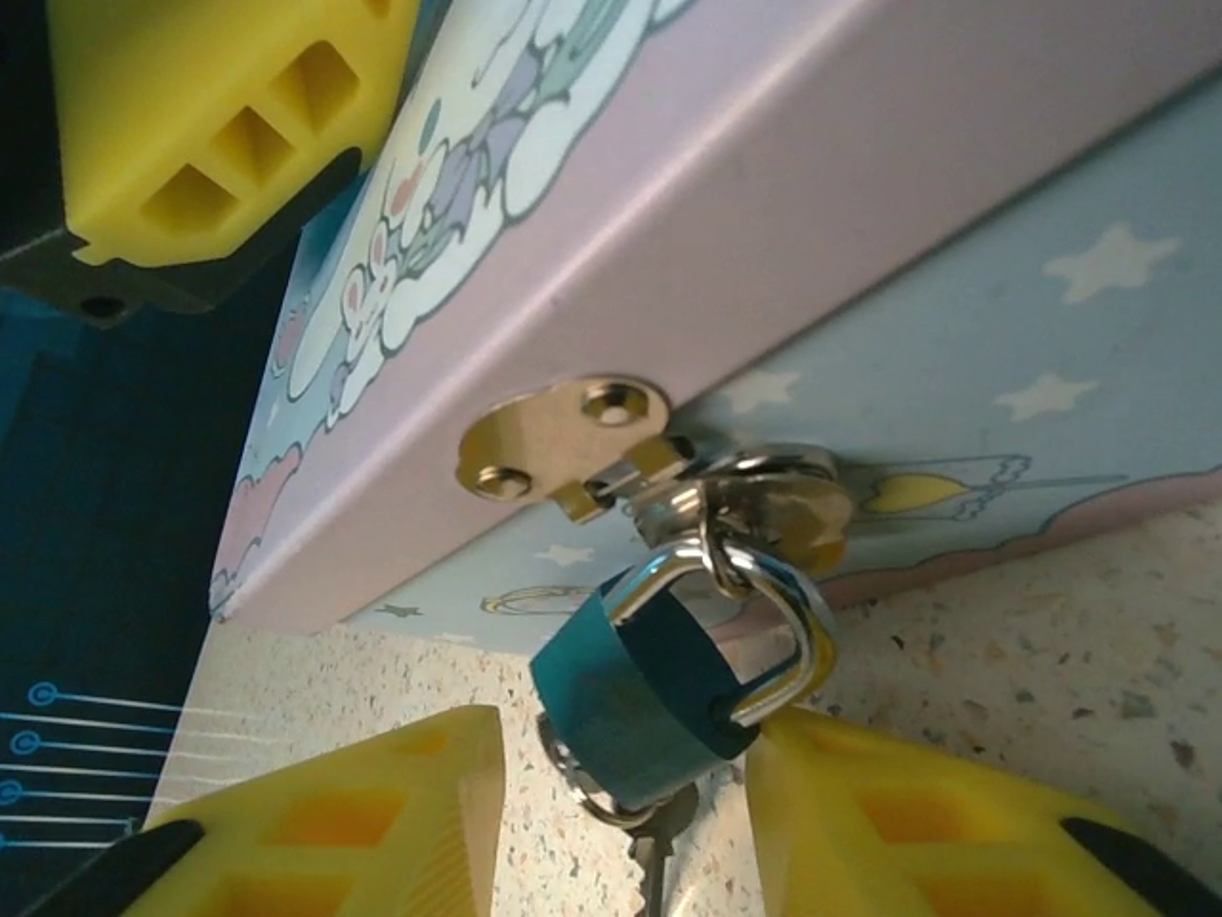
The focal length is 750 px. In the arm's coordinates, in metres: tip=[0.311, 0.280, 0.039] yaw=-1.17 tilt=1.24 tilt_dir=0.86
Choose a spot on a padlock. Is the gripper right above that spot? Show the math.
Padlock: pixel (646, 705)
Where the gripper would land: (624, 743)
Offset right in the image ≈ 0.015 m
Offset up in the image ≈ 0.000 m
Image right, in the arm's axes = (cos(yaw), sin(yaw)) = (cos(-1.17), sin(-1.17)) = (0.390, -0.921)
Image up, in the arm's axes = (-sin(yaw), cos(yaw)) = (0.921, 0.390)
Move = offset right · image right + offset up · image up = 0.015 · (0.390, -0.921) + 0.000 · (0.921, 0.390) = (0.006, -0.014) m
Goal = tip + move = (0.311, 0.280) + (0.006, -0.014) = (0.317, 0.266) m
Distance to move = √(0.006² + (-0.014)²) = 0.015 m
Lined up (within 0.02 m)? 0.015 < 0.02, so yes
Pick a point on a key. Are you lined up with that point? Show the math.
Key: pixel (652, 849)
Where the gripper would land: (624, 743)
Offset right in the image ≈ -0.024 m, after correcting for the viewing angle (in raw pixels, the point is right of the landing spot)
Offset up in the image ≈ -0.010 m
Image right, in the arm's axes = (cos(yaw), sin(yaw)) = (cos(-1.17), sin(-1.17)) = (0.390, -0.921)
Image up, in the arm's axes = (-sin(yaw), cos(yaw)) = (0.921, 0.390)
Move = offset right · image right + offset up · image up = -0.024 · (0.390, -0.921) + (-0.010) · (0.921, 0.390) = (-0.019, 0.018) m
Goal = tip + move = (0.311, 0.280) + (-0.019, 0.018) = (0.292, 0.298) m
Distance to move = √((-0.019)² + 0.018²) = 0.026 m
Lined up (within 0.02 m)? 0.026 ≥ 0.02, so no
